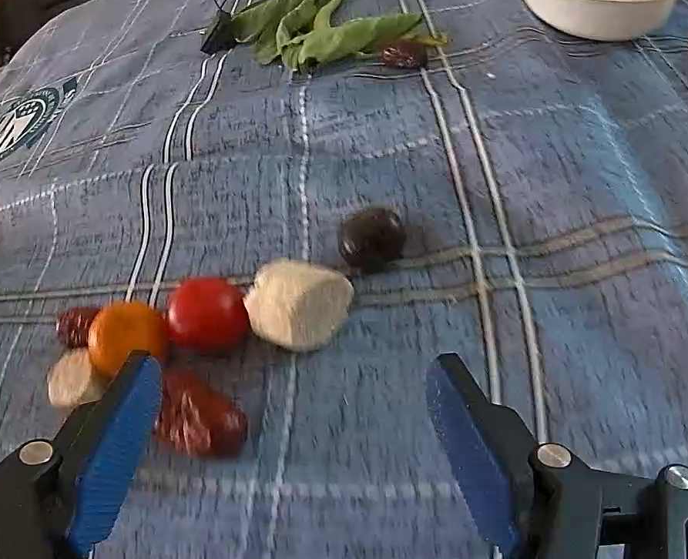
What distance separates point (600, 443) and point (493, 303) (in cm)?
6.5

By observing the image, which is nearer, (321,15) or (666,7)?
(666,7)

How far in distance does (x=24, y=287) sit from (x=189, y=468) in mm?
159

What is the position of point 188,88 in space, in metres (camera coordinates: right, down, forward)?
(-0.110, -0.136, 0.306)

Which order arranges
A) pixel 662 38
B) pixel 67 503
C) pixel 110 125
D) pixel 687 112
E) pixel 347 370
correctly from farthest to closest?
pixel 110 125, pixel 662 38, pixel 687 112, pixel 347 370, pixel 67 503

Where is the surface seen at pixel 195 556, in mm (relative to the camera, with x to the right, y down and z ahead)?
(-47, 95, 135)

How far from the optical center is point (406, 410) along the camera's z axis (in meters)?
0.154

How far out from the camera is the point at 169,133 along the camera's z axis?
0.262 metres

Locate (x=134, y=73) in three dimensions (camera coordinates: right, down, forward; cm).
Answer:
(-17.8, -17.6, 35.0)

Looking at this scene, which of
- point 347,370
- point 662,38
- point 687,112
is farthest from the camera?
point 662,38

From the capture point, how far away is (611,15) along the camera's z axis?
0.690 feet

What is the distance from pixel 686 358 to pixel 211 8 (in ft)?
1.537

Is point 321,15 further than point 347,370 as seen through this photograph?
Yes

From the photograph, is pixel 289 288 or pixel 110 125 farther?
pixel 110 125

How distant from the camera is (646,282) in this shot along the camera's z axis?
5.99 inches

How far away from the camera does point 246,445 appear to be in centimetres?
15.7

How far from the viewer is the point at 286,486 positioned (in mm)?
146

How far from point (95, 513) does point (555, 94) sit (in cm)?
24.2

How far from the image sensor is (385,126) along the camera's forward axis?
227 millimetres

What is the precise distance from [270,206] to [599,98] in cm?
18.1

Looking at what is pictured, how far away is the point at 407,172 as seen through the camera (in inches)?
8.28

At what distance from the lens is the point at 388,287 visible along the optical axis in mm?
182

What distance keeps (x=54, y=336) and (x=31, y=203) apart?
102 millimetres
